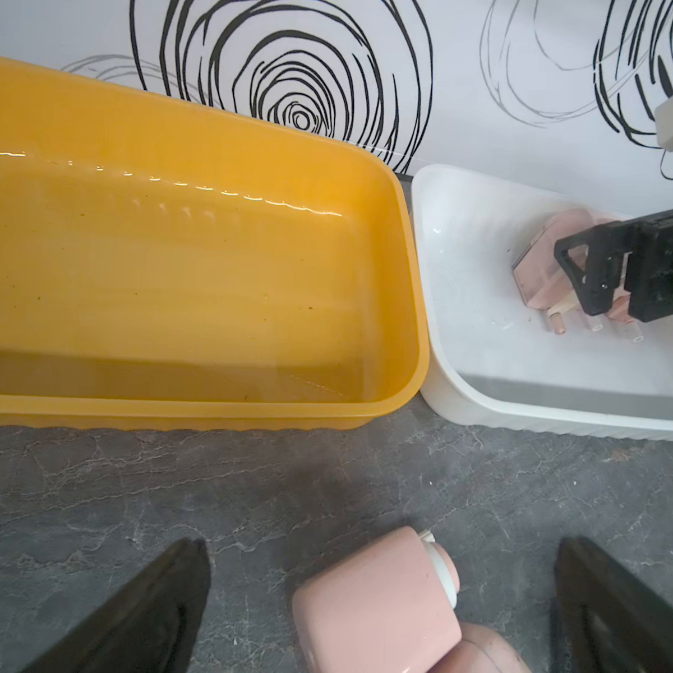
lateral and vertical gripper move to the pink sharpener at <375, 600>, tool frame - 0.1 in to the left, 3.5 in down
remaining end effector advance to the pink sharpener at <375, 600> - 1.6 in
